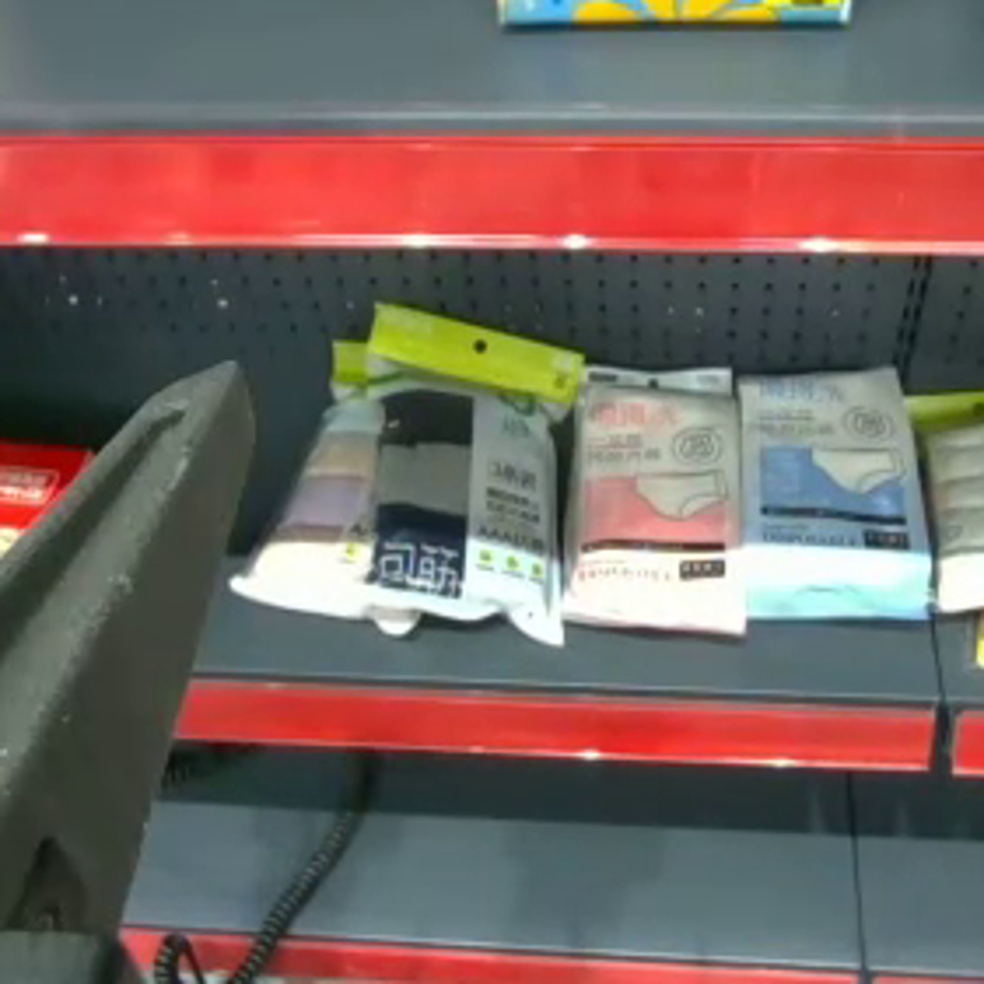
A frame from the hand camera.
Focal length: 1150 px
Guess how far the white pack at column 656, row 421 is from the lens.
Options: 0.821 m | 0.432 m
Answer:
0.821 m
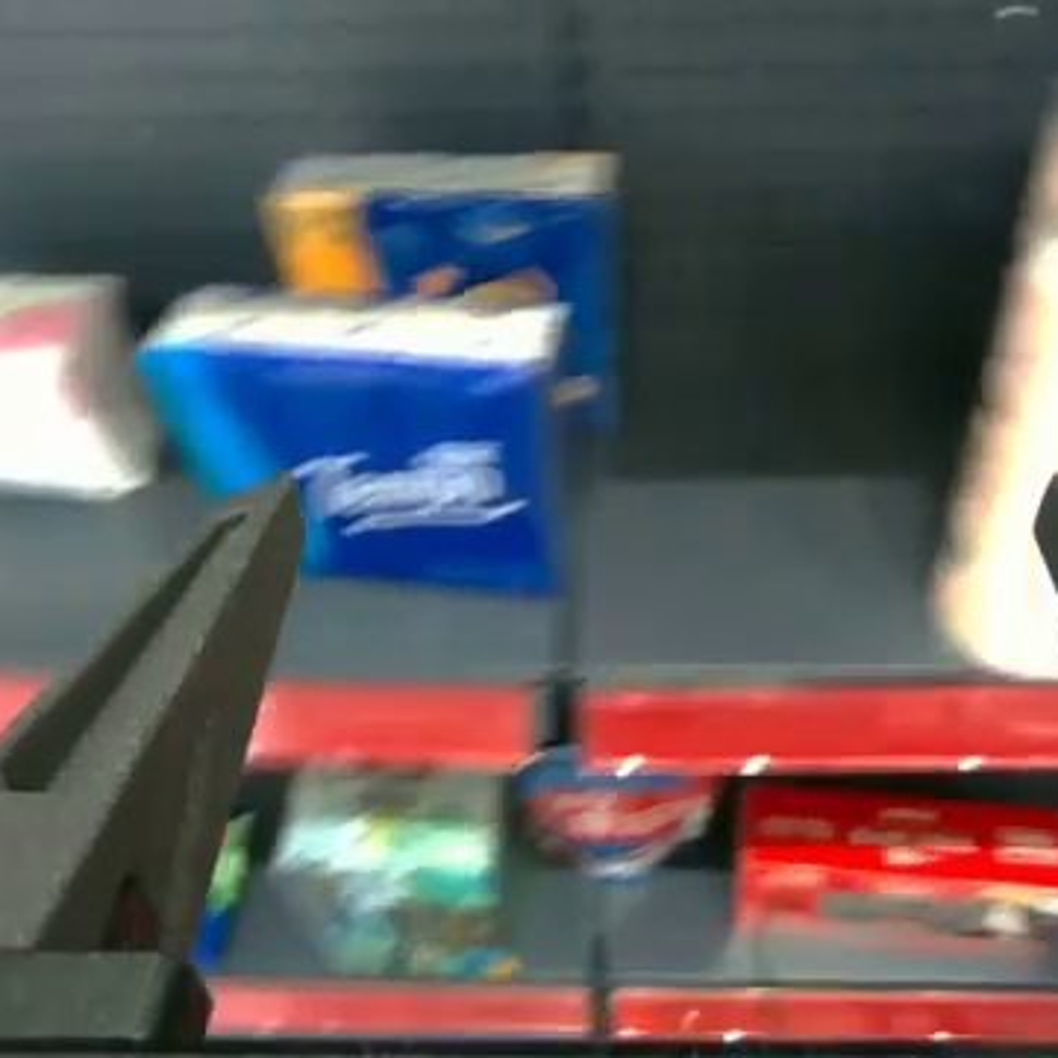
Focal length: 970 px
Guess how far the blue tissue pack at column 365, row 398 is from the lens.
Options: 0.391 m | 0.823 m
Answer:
0.391 m
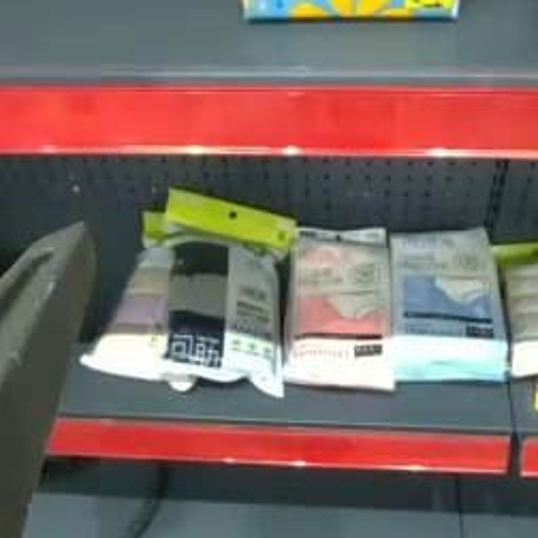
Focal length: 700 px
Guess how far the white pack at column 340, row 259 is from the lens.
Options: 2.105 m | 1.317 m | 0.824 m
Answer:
0.824 m
